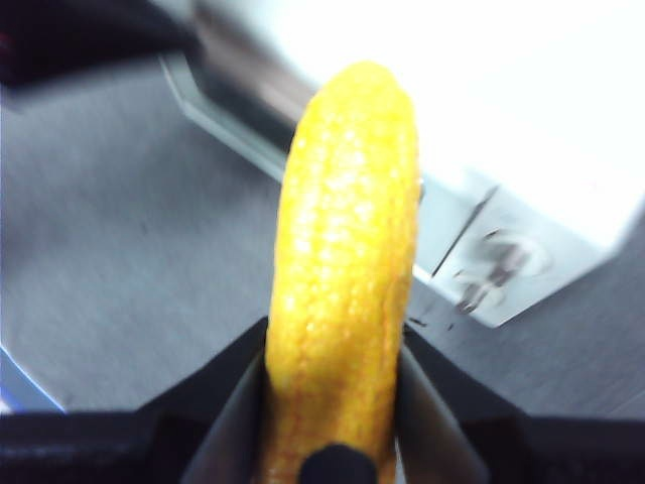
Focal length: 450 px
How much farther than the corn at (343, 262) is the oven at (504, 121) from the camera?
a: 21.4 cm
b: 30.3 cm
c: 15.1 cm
c
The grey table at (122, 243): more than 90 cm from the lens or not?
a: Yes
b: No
b
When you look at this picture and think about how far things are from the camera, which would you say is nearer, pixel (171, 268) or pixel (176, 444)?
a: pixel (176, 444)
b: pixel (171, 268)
a
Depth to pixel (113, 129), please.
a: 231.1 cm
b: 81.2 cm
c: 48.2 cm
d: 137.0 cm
c
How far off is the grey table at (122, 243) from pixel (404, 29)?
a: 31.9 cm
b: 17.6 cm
a
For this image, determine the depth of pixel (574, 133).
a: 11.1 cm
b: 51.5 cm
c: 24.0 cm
c
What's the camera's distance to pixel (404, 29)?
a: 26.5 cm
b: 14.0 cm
a
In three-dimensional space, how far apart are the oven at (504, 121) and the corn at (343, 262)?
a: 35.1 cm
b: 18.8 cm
b
